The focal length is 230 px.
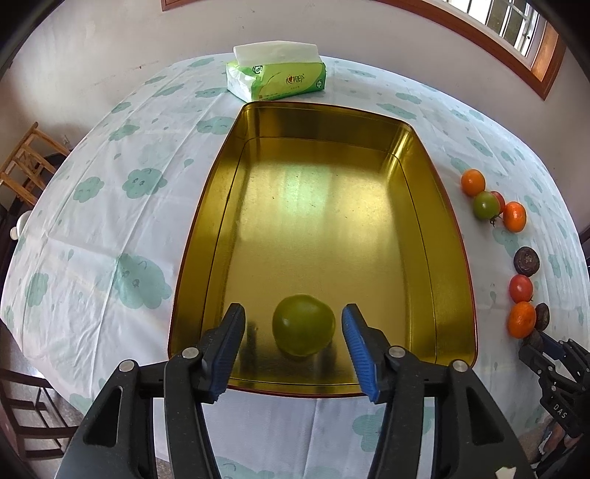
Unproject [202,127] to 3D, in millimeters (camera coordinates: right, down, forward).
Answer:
(-116, -157, 244)

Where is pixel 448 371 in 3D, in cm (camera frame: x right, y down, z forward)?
(5.8, 4.5, 6.1)

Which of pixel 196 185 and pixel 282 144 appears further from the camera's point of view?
pixel 282 144

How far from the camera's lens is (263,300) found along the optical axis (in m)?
0.154

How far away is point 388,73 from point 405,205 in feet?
1.498

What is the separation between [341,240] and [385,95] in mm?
337

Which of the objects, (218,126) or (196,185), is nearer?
(196,185)

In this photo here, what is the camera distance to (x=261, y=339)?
0.142 metres

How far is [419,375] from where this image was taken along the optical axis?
61mm

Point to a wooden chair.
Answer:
(25, 165)

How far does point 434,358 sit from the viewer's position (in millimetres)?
137

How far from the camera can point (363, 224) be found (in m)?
0.186

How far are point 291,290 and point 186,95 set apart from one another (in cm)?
38.1

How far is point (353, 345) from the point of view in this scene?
9.5cm

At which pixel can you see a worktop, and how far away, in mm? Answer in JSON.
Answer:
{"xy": [110, 206], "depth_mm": 185}

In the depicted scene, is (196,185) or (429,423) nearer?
(429,423)

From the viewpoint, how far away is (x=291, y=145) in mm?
226

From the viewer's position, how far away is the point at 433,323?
0.487ft

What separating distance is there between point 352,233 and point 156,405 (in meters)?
0.204
